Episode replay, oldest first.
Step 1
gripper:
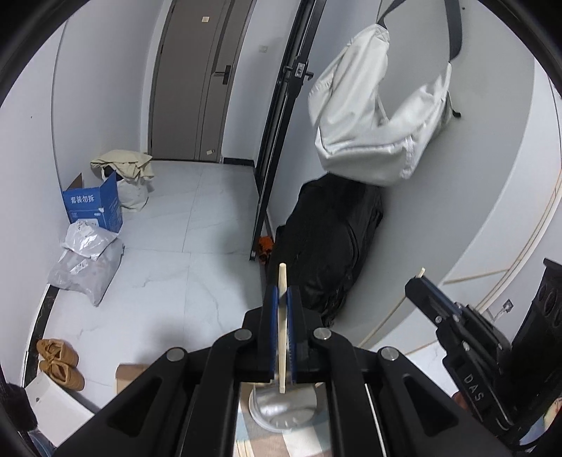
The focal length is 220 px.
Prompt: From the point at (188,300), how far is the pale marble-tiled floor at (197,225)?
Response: 55.9 centimeters

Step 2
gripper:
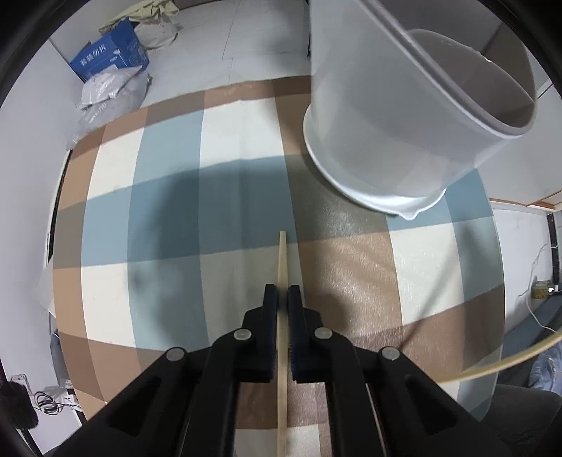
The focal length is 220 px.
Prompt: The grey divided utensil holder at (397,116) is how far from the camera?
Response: 7.2 centimeters

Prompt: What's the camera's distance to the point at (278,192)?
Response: 15.0 centimeters

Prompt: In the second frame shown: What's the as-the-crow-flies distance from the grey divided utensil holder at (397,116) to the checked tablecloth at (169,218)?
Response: 15.7 centimeters

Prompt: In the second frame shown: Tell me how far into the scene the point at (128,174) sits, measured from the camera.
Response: 15.3 centimeters

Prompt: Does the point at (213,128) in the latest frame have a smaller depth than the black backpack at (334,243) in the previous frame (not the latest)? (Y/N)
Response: Y

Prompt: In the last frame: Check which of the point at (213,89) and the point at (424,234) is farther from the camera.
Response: the point at (213,89)

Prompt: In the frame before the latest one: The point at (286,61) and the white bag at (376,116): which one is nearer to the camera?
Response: the white bag at (376,116)

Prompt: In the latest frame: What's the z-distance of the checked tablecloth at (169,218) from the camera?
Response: 14.6 centimeters

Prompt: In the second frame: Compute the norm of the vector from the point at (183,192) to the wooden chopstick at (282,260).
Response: 9.0 centimeters

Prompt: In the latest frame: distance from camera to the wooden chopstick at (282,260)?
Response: 14.0 centimeters

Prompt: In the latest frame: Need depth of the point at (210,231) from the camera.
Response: 14.5 centimeters

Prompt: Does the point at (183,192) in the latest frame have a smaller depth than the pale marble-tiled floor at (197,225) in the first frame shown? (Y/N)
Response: Y

